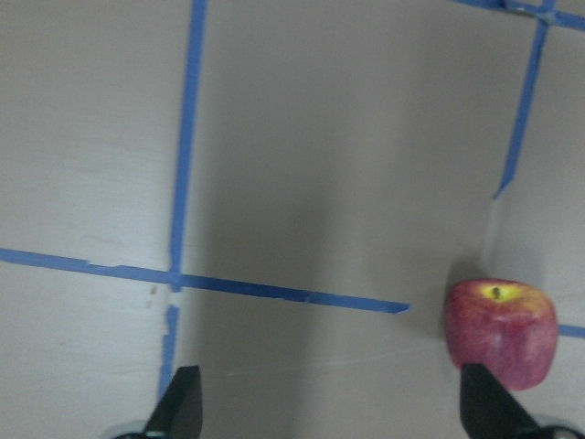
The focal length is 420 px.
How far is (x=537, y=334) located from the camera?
10.84 inches

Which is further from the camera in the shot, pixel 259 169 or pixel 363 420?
pixel 363 420

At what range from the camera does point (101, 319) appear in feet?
1.06

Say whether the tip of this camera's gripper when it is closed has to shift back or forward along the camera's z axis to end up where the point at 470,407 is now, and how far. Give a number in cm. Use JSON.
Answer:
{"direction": "back", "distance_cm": 2.4}

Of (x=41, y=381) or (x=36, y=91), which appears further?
(x=41, y=381)

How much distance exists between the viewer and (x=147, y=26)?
0.944ft

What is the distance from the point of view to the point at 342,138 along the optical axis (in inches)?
12.28

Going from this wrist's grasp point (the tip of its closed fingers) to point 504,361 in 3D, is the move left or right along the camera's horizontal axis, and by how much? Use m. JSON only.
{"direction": "right", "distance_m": 0.125}

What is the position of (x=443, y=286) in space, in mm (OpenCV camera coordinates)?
(119, 53, 340)

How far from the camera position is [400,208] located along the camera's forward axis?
12.80 inches

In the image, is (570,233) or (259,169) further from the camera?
(570,233)

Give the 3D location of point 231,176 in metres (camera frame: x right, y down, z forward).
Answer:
(-0.046, -0.033, 0.311)

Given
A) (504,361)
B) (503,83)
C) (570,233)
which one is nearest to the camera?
(504,361)

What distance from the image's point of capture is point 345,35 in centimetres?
29.9

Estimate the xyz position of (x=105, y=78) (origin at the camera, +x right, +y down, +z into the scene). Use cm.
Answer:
(-13.0, -9.9, 29.2)

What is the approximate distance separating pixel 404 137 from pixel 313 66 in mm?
84

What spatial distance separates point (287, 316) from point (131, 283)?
0.12 meters

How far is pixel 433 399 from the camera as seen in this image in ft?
1.18

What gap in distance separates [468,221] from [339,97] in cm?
13.9

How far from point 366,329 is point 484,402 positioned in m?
0.22

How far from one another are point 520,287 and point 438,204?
8.2cm

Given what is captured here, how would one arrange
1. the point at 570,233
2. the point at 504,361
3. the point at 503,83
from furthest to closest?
the point at 570,233, the point at 503,83, the point at 504,361

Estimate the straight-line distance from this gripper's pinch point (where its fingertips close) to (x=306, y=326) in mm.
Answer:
179

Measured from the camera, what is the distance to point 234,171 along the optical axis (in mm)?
311

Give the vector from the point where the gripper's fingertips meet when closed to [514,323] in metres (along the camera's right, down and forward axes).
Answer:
(0.130, 0.009, 0.115)

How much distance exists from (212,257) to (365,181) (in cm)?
12.9

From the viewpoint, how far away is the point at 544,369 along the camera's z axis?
0.928 feet
